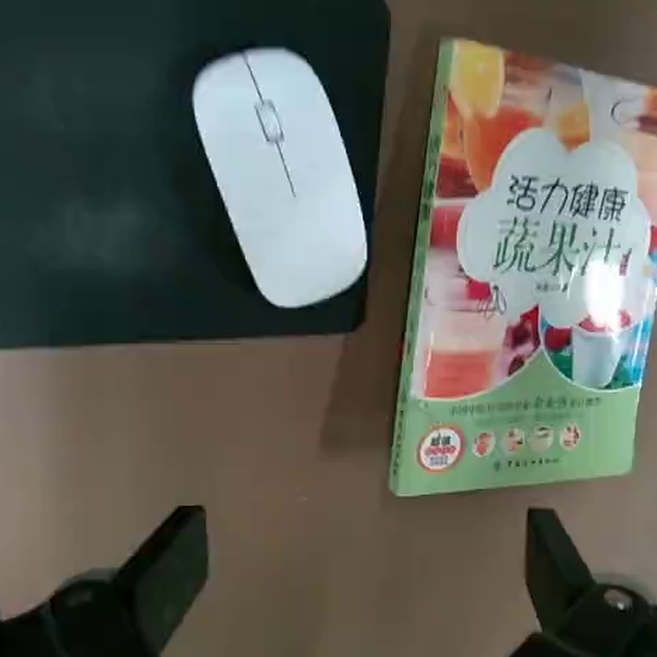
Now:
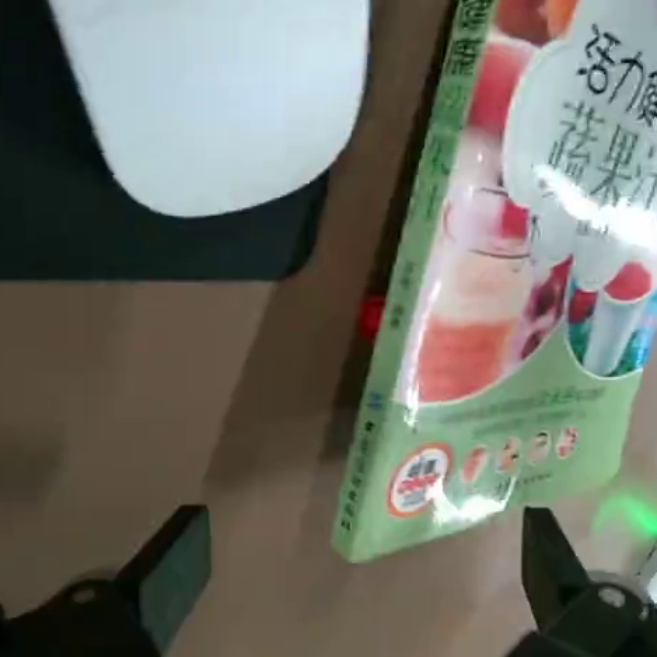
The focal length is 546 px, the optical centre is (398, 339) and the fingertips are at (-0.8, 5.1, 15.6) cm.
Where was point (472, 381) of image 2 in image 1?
[468, 387]
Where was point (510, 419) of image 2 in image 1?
[510, 415]
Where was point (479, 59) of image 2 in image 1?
[431, 213]
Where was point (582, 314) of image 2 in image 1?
[559, 344]
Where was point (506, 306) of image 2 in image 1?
[484, 340]
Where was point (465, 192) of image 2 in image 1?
[437, 279]
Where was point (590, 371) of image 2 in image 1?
[581, 384]
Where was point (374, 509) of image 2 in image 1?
[409, 463]
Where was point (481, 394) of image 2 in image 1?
[477, 396]
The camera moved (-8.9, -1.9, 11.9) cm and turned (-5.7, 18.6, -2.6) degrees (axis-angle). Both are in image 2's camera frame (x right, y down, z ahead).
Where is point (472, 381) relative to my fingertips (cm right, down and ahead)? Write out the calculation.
Same point in image 1: (468, 387)
Lens distortion: small
With the camera's turn undone = (468, 387) rotated by (5.7, -18.6, 2.6) degrees = (288, 331)
Parallax in x = 288 - 472 = -184 px
Pixels from centre = 288 - 398 = -110 px
Depth = (focal length * move right - pixels from centre * move ahead) / parallax = (546 * (-8.9) - (-110) * 11.9) / (-184) = (-4859.4 - (-1309)) / (-184) = -3550.4 / (-184) = 19.3 cm
Right of the camera = (x - centre x) * depth / focal length = (472 - 398) * 19.3 / 546 = 2.6 cm
Down from the camera = (y - centre y) * depth / focal length = (381 - 339) * 19.3 / 546 = 1.5 cm
Offset = (right, down, depth) - fingertips = (2.6, 1.5, 19.3) - (-0.8, 5.1, 15.6) = (3.4, -3.6, 3.7) cm
Between the fingers? no
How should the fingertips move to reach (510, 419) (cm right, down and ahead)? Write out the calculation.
Same point in image 1: (510, 415)
Lens distortion: small
With the camera's turn undone = (510, 415) rotated by (5.7, -18.6, 2.6) degrees = (328, 360)
Parallax in x = 328 - 510 = -182 px
Pixels from centre = 328 - 398 = -70 px
Depth = (focal length * move right - pixels from centre * move ahead) / parallax = (546 * (-8.9) - (-70) * 11.9) / (-182) = (-4859.4 - (-833)) / (-182) = -4026.4 / (-182) = 22.1 cm
Right of the camera = (x - centre x) * depth / focal length = (510 - 398) * 22.1 / 546 = 4.5 cm
Down from the camera = (y - centre y) * depth / focal length = (419 - 339) * 22.1 / 546 = 3.2 cm
Offset = (right, down, depth) - fingertips = (4.5, 3.2, 22.1) - (-0.8, 5.1, 15.6) = (5.3, -1.9, 6.5) cm
Between the fingers? no
